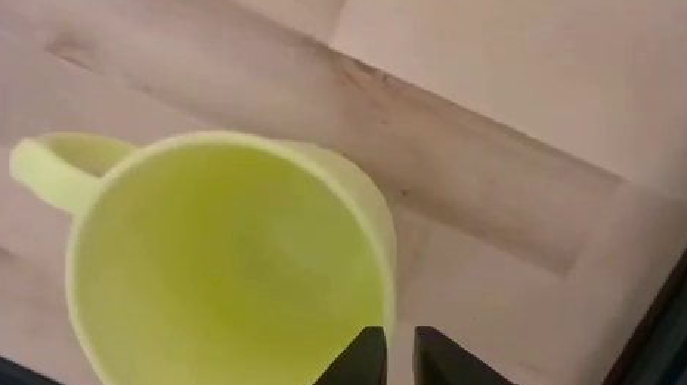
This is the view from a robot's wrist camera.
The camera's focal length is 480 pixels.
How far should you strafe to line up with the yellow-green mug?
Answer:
Approximately 2.4 inches left.
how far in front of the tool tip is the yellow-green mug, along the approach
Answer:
3.0 inches from the fingertips.
